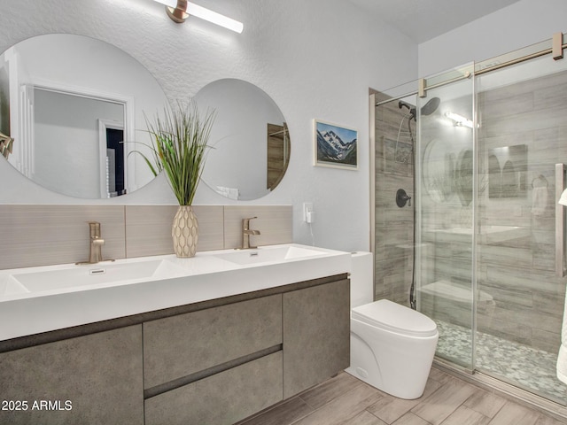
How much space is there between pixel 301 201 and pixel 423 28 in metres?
2.10

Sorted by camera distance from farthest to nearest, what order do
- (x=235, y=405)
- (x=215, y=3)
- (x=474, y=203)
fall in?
(x=474, y=203)
(x=215, y=3)
(x=235, y=405)

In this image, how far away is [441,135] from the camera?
215 centimetres

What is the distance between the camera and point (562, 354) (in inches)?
51.3

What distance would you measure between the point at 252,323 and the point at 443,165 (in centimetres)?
175

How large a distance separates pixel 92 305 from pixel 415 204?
2145 mm

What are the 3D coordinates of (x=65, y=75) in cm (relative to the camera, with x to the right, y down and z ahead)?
(-93, -58, 130)

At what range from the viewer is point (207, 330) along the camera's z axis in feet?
3.60

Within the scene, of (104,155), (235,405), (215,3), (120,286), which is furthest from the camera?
(215,3)

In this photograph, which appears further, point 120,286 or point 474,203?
point 474,203

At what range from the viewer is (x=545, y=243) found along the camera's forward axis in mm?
2125

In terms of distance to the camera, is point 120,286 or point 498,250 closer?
point 120,286

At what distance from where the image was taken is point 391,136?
251 centimetres

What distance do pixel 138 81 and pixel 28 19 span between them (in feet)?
1.40

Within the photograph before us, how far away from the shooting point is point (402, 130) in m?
2.44

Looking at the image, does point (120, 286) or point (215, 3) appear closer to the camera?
point (120, 286)

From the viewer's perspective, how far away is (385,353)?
1.76m

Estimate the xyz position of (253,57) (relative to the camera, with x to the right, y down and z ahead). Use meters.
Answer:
(-0.18, -0.94, 1.85)

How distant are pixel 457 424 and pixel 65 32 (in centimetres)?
254

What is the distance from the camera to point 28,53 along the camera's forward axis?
1215 millimetres

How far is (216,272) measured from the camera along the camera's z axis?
3.65 feet

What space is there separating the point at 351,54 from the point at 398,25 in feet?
2.43

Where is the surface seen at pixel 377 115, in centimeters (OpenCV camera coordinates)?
(78, -80, 253)
